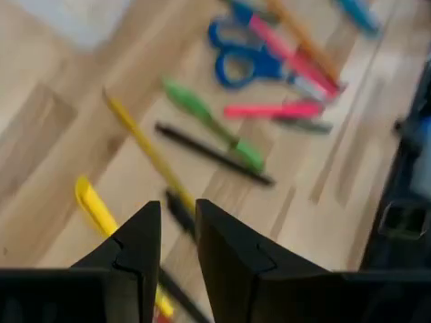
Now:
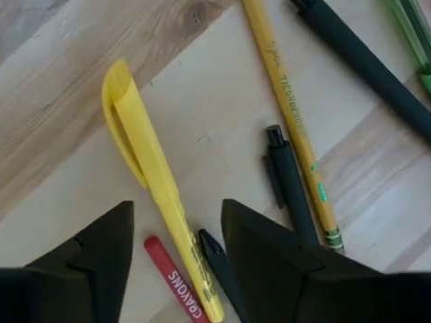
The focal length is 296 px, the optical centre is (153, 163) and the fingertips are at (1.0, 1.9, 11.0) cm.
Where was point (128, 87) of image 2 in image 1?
[87, 188]
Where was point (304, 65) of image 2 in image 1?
[174, 156]
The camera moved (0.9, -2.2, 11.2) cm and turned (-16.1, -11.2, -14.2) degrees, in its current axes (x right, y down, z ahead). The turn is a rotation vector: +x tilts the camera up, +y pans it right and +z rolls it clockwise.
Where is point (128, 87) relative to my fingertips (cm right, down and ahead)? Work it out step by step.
Same point in image 1: (87, 188)
Lens distortion: small
Without the rotation = (87, 188) rotated by (16.1, 11.2, 14.2) degrees = (151, 95)
Shift in x = 151 − 128 = 23 px
Pixels from centre = 151 − 153 = -2 px
Depth = (focal length × move right − pixels from centre × move ahead) ÷ shift = (296 × 0.9 − (-2) × 11.2) ÷ 23 = (266.4 − (-22.4)) ÷ 23 = 288.8 ÷ 23 = 12.6 cm
Right of the camera = (x − centre x) × depth ÷ focal length = (128 − 153) × 12.6 ÷ 296 = -1.1 cm
Down from the camera = (y − centre y) × depth ÷ focal length = (87 − 163) × 12.6 ÷ 296 = -3.2 cm
From the fingertips = (right, down, depth) − fingertips = (-1.1, -3.2, 12.6) − (1.0, 1.9, 11.0) = (-2.1, -5.1, 1.6) cm
If I closed now, would that point be between the fingertips? no
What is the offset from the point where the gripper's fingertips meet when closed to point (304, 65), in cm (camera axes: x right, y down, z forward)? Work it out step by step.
Same point in image 1: (174, 156)
Lens distortion: small
Without the rotation = (174, 156) rotated by (16.1, 11.2, 14.2) degrees = (248, 82)
Shift in x = 248 − 304 = -56 px
Pixels from centre = 248 − 153 = 95 px
Depth = (focal length × move right − pixels from centre × move ahead) ÷ shift = (296 × 0.9 − 95 × 11.2) ÷ (-56) = (266.4 − 1064) ÷ (-56) = -797.6 ÷ (-56) = 14.2 cm
Right of the camera = (x − centre x) × depth ÷ focal length = (304 − 153) × 14.2 ÷ 296 = 7.2 cm
Down from the camera = (y − centre y) × depth ÷ focal length = (65 − 163) × 14.2 ÷ 296 = -4.7 cm
From the fingertips = (right, down, depth) − fingertips = (7.2, -4.7, 14.2) − (1.0, 1.9, 11.0) = (6.2, -6.6, 3.2) cm
If I closed now, would that point be between the fingertips? no
